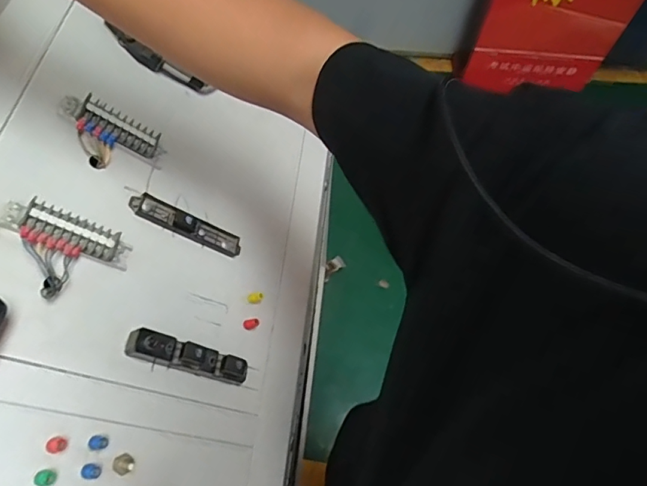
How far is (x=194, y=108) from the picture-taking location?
604mm

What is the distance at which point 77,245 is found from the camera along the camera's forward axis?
1.543ft

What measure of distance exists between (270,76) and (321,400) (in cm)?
138.6

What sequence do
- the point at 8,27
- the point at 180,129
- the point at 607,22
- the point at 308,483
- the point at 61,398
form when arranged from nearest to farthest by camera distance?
1. the point at 61,398
2. the point at 8,27
3. the point at 180,129
4. the point at 308,483
5. the point at 607,22

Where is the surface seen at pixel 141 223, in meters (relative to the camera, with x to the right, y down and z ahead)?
(-0.210, -0.022, 0.547)

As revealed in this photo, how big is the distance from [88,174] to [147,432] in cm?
28.1

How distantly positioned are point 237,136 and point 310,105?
31.4 centimetres

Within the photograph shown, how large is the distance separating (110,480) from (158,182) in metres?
0.321

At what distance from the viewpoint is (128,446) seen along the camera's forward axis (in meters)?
0.467

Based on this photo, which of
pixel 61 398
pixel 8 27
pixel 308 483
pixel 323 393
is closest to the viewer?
pixel 61 398

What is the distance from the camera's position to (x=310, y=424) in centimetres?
154.3

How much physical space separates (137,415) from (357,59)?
1.310 feet

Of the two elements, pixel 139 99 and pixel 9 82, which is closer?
pixel 9 82

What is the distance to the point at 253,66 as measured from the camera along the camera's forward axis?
364 mm

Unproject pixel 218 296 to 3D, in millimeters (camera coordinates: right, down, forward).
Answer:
(-129, 66, 586)

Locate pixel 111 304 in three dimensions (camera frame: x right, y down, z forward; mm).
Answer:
(-221, 64, 495)

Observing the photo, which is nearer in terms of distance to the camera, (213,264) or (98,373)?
(98,373)

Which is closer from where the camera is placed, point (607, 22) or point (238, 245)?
point (238, 245)

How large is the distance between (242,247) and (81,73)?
272mm

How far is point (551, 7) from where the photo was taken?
2.003 meters

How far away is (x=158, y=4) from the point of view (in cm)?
34.4

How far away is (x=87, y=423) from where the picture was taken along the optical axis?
450mm

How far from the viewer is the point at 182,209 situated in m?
0.587
